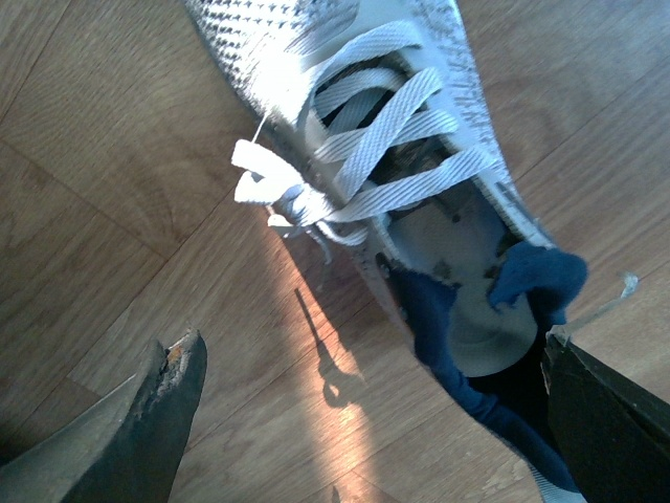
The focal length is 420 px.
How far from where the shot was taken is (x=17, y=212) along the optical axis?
23.1 centimetres

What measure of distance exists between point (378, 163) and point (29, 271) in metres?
0.23

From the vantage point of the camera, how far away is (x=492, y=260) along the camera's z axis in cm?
12.4

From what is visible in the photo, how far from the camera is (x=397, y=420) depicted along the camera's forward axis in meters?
0.31

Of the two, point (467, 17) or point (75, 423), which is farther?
point (467, 17)

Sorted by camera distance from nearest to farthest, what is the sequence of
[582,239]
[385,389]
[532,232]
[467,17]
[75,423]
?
[75,423], [532,232], [467,17], [582,239], [385,389]

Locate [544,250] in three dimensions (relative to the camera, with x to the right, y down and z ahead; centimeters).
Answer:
(5.5, -0.2, 10.9)

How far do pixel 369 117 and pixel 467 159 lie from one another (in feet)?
0.12

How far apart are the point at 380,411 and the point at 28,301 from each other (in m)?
0.24

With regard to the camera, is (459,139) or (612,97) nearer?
(459,139)

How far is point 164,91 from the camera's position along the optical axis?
201mm

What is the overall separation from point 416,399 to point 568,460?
0.22m

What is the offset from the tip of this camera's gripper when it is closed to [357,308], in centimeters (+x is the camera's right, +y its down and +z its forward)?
(0.6, 1.1, 16.1)

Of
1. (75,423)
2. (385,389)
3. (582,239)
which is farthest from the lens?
(385,389)

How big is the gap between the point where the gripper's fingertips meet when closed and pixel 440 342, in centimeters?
3.4

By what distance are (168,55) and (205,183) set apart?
6.3 centimetres

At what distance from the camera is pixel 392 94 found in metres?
0.13

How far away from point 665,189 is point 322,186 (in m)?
0.21

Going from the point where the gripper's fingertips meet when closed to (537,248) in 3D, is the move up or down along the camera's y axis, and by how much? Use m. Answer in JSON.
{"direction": "up", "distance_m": 0.024}

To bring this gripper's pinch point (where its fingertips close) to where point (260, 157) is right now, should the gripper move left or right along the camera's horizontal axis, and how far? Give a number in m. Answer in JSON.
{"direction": "left", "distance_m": 0.032}

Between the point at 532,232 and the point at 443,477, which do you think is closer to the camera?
the point at 532,232

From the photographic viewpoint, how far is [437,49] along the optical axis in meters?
0.13

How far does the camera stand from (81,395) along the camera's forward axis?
296 millimetres

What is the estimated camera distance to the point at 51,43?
192mm

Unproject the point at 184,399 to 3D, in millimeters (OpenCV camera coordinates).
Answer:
(-31, 30, 87)

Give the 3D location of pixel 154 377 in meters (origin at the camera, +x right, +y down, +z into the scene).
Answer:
(-0.034, 0.023, 0.079)

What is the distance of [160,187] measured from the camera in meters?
0.22
